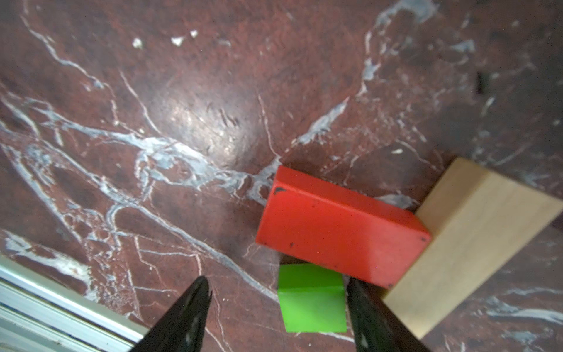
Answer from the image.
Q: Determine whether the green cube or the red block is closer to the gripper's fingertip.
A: the green cube
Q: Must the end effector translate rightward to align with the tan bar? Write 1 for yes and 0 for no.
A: 1
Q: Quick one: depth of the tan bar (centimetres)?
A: ~7.1 cm
